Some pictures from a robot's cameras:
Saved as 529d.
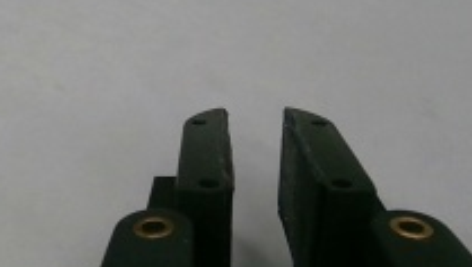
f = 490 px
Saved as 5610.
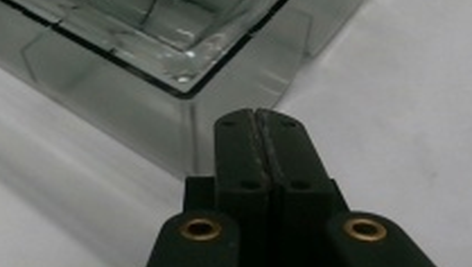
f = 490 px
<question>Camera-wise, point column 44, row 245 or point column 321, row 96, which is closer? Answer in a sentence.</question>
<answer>It's point column 44, row 245.</answer>
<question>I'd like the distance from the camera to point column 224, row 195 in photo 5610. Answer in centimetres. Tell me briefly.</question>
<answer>7.6 cm.</answer>
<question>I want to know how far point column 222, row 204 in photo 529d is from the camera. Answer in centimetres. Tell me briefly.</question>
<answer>Roughly 7.5 cm.</answer>
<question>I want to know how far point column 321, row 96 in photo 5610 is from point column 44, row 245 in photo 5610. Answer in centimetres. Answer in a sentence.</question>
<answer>The distance is about 9.8 cm.</answer>
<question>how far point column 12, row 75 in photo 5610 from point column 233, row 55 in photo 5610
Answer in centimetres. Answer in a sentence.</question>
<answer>It comes to 9.5 cm.</answer>
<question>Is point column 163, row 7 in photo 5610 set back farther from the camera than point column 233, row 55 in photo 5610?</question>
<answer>Yep</answer>
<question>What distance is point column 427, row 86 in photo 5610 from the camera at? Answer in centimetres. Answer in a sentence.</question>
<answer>Its depth is about 17.0 cm.</answer>
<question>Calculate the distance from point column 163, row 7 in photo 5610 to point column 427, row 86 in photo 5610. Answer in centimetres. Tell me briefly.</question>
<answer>About 10.0 cm.</answer>
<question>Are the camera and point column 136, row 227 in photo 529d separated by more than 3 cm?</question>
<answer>Yep</answer>
